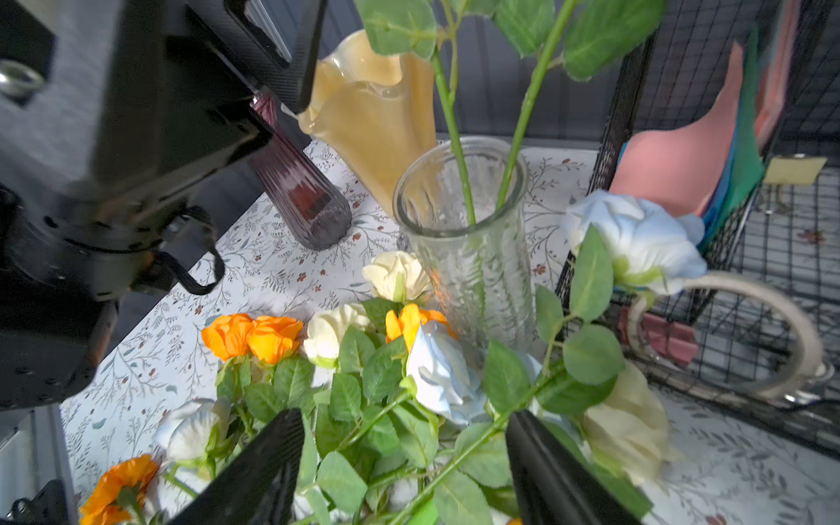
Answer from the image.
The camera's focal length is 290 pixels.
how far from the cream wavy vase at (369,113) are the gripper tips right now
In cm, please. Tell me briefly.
19.4 centimetres from the fingertips.
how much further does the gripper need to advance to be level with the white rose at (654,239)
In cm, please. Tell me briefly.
11.0 centimetres more.
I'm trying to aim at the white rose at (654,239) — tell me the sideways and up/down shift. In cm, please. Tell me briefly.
That's 15.5 centimetres to the right and 1.4 centimetres up.
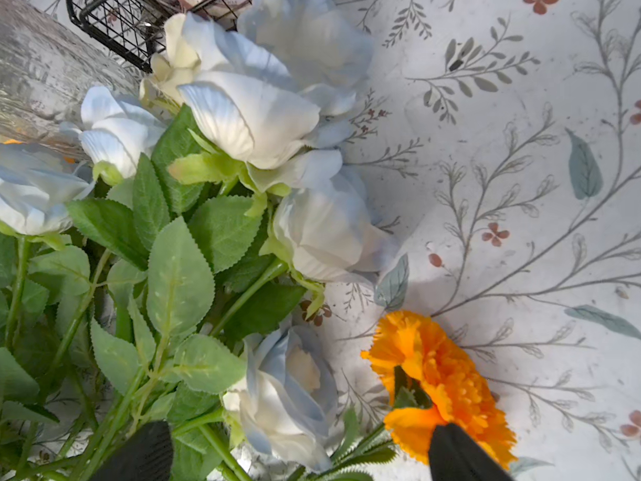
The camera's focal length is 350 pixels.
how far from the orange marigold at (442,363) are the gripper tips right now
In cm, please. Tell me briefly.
9.0 centimetres from the fingertips.
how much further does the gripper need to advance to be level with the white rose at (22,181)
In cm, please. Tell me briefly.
12.3 centimetres more.
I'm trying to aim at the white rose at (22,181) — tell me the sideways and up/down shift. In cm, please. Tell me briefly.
That's 15.6 centimetres to the left and 2.7 centimetres up.
